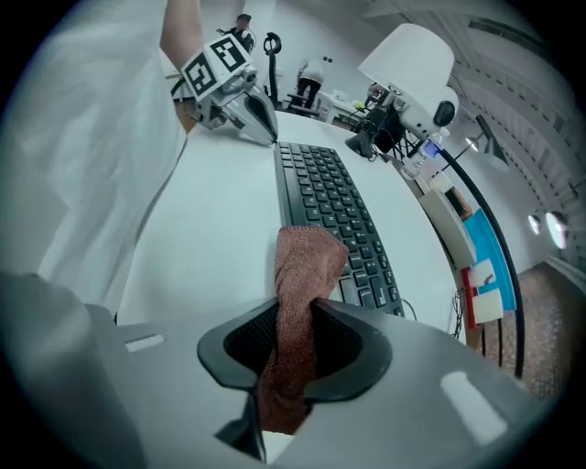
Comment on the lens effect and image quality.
The view has strong fisheye distortion with dark corners, and the background is less sharp.
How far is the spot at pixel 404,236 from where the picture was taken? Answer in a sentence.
Relative to the camera, the spot at pixel 404,236 sits at a depth of 22.0 cm.
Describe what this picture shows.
A gripper holds a brown cloth against a black keyboard on a white table, with another gripper bearing black-and-white markers at the far end and people in the room behind.
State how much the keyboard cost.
Can't tell from the photo.
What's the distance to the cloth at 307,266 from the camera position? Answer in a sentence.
Relative to the camera, the cloth at 307,266 sits at a depth of 10.3 cm.
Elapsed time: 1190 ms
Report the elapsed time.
1190 ms
